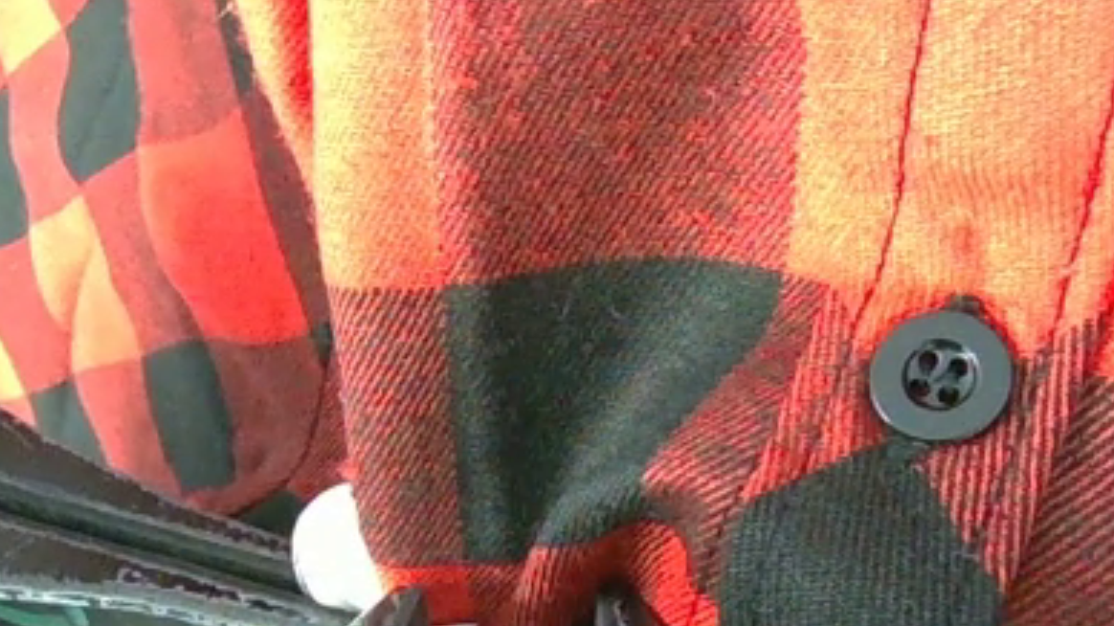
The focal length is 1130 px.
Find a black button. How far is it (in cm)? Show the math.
Pixel: (943, 371)
Edges: (871, 376), (1012, 376)
Apparent size = 1012 − 871 = 141 px
Physical size ≈ 1.2 cm
Depth = focal length × physical size / apparent size = 1130 × 1.2 / 141 = 9.6 cm
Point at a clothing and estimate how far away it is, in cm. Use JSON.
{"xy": [483, 156], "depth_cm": 12.2}
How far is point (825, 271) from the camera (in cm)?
11.6
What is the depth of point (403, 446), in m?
0.14
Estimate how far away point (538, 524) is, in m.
0.14
